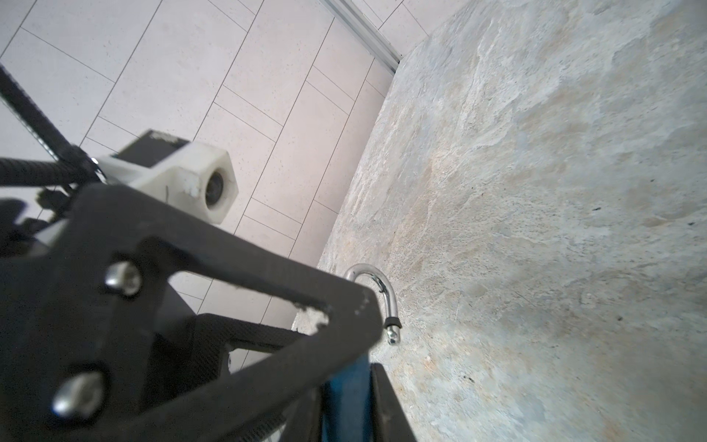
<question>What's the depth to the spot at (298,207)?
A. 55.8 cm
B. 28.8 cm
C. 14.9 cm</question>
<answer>A.</answer>
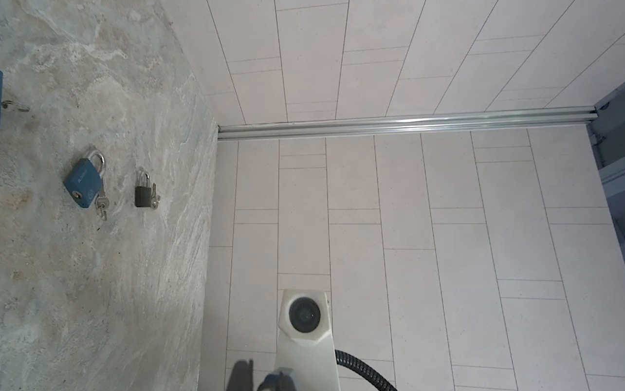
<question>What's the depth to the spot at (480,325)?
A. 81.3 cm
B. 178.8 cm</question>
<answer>A.</answer>
